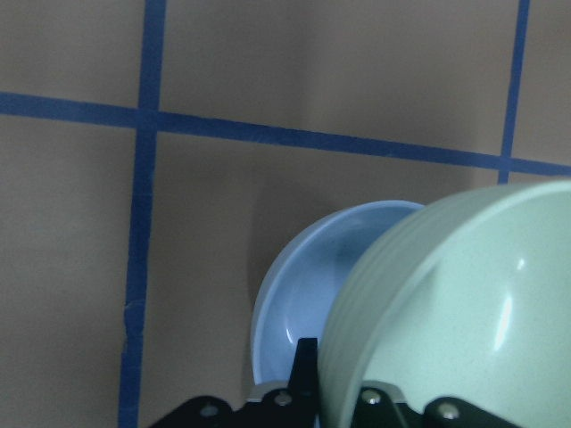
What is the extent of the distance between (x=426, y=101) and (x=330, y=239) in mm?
114

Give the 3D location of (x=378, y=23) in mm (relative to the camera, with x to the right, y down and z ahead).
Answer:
(54, -115, 247)

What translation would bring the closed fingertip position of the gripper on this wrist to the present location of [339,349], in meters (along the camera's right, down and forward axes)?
(0.003, -0.018, -0.037)

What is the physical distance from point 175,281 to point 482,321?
0.148 meters

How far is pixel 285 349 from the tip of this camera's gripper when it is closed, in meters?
0.071

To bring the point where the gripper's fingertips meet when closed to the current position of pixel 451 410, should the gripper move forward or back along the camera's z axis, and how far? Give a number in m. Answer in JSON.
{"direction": "back", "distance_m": 0.057}

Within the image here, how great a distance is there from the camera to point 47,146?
0.632ft

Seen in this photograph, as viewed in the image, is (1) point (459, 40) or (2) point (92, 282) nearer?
(2) point (92, 282)

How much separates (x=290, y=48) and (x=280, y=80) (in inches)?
0.74

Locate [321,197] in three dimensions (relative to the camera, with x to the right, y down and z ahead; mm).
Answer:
(20, -11, 244)

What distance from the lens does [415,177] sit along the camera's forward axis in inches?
10.52

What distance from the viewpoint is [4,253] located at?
0.191 m

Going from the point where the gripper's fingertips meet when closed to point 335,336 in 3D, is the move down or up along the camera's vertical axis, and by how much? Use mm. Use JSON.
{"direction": "up", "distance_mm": 20}

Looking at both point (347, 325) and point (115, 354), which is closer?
point (347, 325)

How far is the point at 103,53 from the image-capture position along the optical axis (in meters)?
0.197

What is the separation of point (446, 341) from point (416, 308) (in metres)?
0.022

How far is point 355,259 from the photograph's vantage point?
242mm

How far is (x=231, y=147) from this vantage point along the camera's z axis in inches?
8.77

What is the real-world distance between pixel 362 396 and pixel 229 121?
15.6cm

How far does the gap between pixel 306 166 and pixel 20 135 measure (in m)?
0.142

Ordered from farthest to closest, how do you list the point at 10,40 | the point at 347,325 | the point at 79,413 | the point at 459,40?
the point at 459,40
the point at 79,413
the point at 10,40
the point at 347,325

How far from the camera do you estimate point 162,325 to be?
8.65 inches

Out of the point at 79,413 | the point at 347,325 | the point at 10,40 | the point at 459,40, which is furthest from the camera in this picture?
the point at 459,40

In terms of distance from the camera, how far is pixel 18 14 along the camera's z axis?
18.3 cm

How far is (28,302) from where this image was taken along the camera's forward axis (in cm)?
19.7

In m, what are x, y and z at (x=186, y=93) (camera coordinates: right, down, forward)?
(-0.052, -0.063, 0.212)

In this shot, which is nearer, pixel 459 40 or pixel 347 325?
pixel 347 325
